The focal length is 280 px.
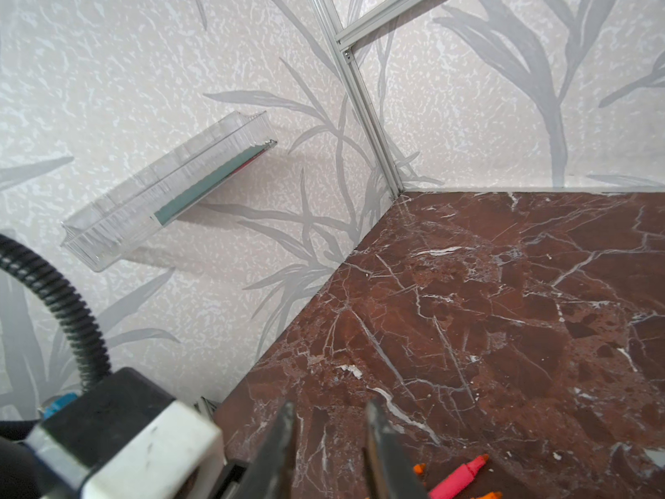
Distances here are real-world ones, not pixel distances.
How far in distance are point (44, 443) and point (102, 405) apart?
0.014 meters

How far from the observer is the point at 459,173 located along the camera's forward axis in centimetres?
69.9

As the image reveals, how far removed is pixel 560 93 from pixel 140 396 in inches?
25.67

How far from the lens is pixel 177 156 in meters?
0.509

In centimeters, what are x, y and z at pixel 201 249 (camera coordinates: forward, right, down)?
(57.3, -27.1, 0.1)

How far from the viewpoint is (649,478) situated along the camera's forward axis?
0.830 feet

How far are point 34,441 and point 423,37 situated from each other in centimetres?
70.3

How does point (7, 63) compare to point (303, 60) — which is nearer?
point (7, 63)

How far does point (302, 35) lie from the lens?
24.83 inches

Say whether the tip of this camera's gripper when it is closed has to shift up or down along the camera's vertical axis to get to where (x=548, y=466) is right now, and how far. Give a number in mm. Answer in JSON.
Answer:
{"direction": "down", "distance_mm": 154}

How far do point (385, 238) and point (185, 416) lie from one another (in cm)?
64.0

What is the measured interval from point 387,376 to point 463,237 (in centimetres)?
30.5

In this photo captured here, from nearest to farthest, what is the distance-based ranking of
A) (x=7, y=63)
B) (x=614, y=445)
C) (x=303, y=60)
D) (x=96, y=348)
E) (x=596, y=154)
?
(x=96, y=348), (x=614, y=445), (x=7, y=63), (x=596, y=154), (x=303, y=60)

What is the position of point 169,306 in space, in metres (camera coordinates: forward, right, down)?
(0.552, -0.326, 0.107)

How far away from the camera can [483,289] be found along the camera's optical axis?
0.466 meters

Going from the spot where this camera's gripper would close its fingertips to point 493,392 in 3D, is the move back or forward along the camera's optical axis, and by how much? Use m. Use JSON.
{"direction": "forward", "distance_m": 0.261}

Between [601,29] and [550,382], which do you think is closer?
[550,382]

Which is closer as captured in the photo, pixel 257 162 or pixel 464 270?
pixel 464 270

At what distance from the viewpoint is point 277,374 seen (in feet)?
1.819

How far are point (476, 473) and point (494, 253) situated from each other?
32.7 cm

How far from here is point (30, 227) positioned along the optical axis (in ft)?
1.372

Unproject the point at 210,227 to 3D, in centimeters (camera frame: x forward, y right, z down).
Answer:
(57.7, -25.3, -4.2)

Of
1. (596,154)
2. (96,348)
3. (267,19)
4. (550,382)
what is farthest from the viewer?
(267,19)

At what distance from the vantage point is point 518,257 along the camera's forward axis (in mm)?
477

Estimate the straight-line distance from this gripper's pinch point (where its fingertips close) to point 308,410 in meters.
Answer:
0.422

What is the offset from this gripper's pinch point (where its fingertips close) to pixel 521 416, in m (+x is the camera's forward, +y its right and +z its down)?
(0.232, 0.220, 0.129)

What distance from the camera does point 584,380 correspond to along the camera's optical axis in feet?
1.056
